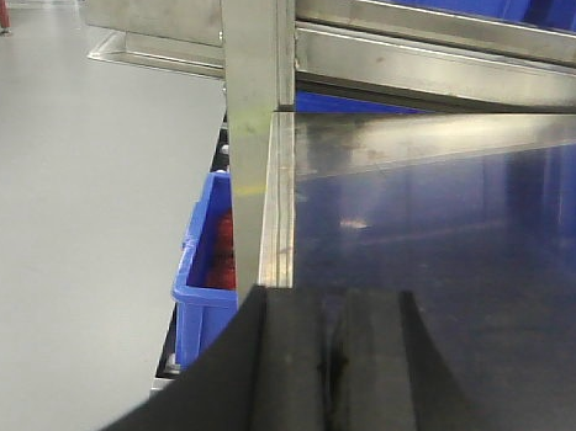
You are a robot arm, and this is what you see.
Input: Could you check if the spot at pixel column 95, row 291 is closer to the camera than 2900 mm?
A) No B) Yes
Output: B
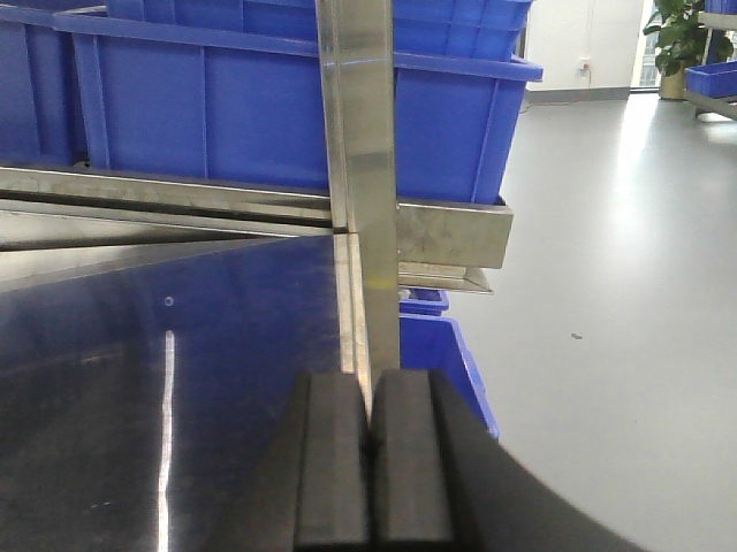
Input: Could you check if the spot at pixel column 281, row 324 is closer to the camera than 600 mm?
A) Yes B) No
Output: A
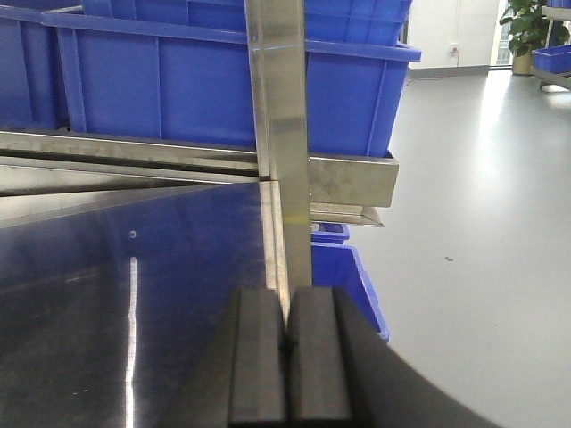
Input: Could you check if the steel post seen at column 283, row 134 is closer to the camera than 1000 mm?
A) No B) Yes
Output: B
